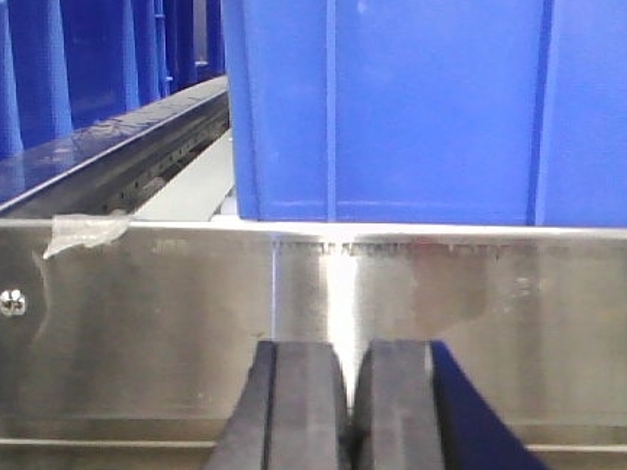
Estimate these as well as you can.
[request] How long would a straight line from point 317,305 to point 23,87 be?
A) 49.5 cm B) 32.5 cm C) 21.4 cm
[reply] C
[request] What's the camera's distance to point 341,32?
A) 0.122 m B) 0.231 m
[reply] B
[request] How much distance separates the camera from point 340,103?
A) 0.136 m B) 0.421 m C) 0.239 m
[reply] C
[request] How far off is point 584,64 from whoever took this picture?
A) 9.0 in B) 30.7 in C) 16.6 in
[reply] A
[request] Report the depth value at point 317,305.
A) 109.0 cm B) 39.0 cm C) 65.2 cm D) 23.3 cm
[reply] D
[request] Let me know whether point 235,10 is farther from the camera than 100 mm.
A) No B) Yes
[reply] B
